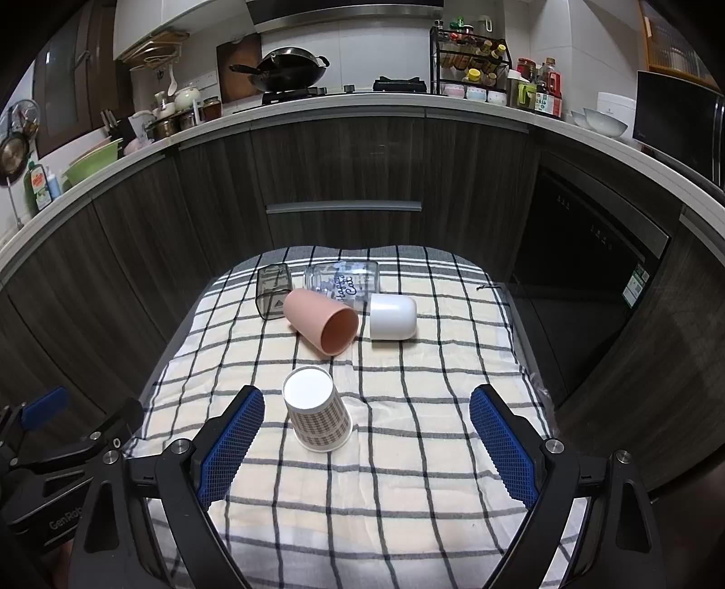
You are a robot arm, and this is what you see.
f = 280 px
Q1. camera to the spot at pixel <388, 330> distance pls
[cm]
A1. It's about 38.7 centimetres away.

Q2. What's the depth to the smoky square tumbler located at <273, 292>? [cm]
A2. It's 43.3 centimetres away.

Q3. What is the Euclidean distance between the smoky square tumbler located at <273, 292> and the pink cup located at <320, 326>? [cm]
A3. About 12.4 centimetres.

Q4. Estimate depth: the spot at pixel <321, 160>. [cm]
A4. Depth: 85.4 centimetres.

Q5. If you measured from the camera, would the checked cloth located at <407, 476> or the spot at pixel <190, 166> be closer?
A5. The checked cloth located at <407, 476> is closer.

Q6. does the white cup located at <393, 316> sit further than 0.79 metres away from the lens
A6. Nope

